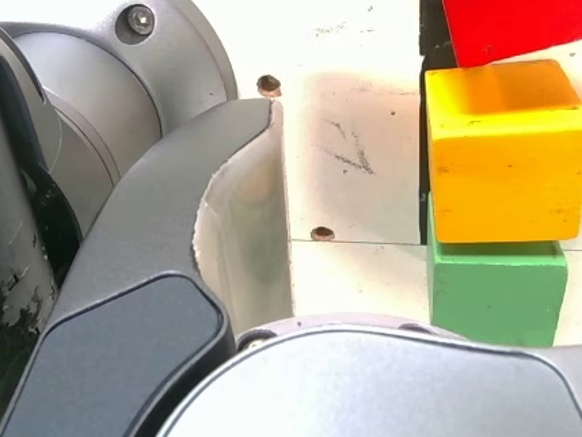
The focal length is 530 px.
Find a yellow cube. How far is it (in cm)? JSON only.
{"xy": [512, 126], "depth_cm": 14.0}
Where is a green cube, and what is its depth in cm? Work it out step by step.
Pixel: (495, 292)
Edges: (427, 258), (560, 307)
Apparent span = √((560 - 427)² + (307 - 258)²) = 142 px
Actual span ≈ 4.4 cm
Distance = focal length × actual span / apparent span = 530 × 4.4 / 142 = 16.4 cm
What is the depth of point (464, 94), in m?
0.156
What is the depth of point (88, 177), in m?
0.138
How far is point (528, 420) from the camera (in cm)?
5.1
